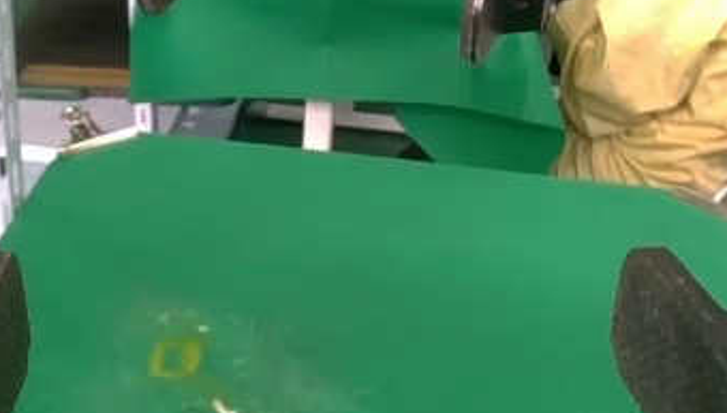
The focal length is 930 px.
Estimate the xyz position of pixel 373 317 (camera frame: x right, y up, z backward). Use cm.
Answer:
(0.5, -7.6, -63.8)

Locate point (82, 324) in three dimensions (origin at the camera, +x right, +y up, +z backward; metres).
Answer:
(-0.185, -0.077, -0.594)

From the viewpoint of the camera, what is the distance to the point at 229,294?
64.0cm

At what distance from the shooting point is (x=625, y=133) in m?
1.463

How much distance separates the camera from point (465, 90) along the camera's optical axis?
142.3 cm

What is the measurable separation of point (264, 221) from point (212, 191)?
0.057 meters

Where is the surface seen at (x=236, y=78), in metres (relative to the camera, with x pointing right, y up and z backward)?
(-0.199, 0.197, -1.422)

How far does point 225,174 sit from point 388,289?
0.627 ft

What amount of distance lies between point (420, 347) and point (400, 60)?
0.847 metres

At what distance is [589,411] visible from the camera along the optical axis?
0.588 metres

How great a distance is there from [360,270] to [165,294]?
0.468 feet

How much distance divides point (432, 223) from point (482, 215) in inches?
1.80

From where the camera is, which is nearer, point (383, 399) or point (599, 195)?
point (383, 399)

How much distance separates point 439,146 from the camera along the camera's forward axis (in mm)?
1490

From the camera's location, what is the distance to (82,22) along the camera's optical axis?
201.8 cm

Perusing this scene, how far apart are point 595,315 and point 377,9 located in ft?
2.617

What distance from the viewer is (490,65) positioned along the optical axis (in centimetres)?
139.8

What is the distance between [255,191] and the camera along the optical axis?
752 mm

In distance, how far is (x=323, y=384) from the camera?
57.6 cm
